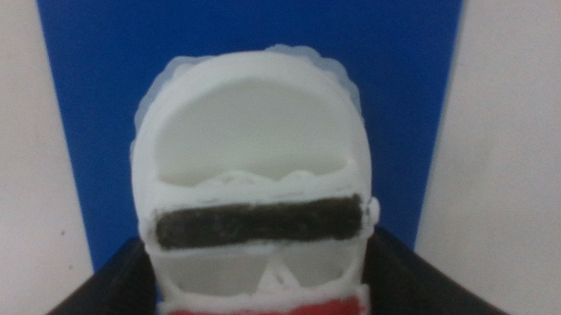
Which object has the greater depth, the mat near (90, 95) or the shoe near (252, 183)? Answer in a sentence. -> The more distant is the mat.
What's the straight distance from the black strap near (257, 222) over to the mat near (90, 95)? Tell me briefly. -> 5.7 centimetres
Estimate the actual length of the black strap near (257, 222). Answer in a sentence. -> My estimate is 4.3 centimetres.
